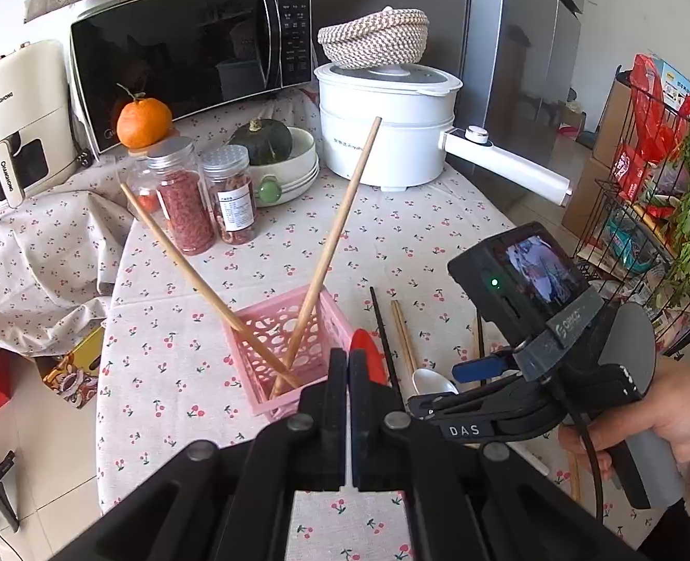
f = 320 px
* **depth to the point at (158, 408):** 24.8cm.
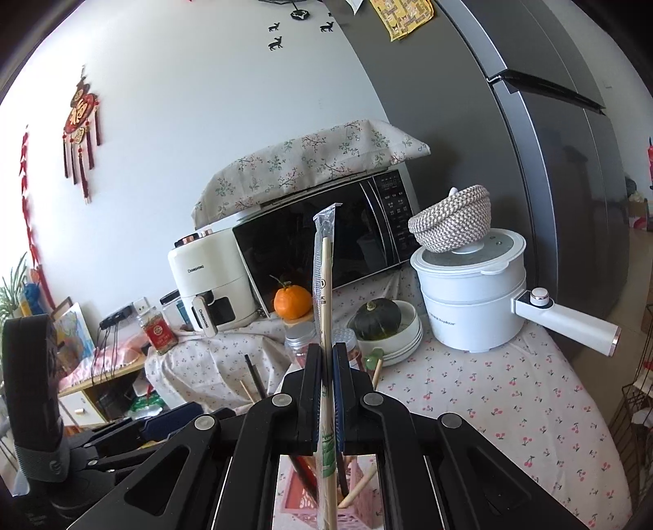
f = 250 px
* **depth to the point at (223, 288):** 66.7cm.
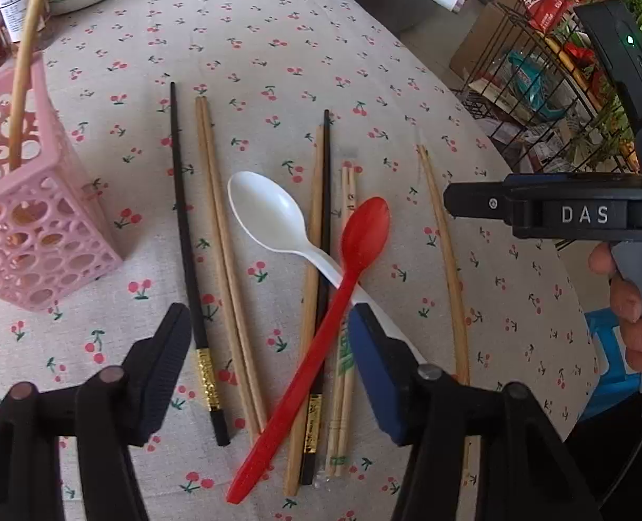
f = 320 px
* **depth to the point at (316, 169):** 20.8cm.
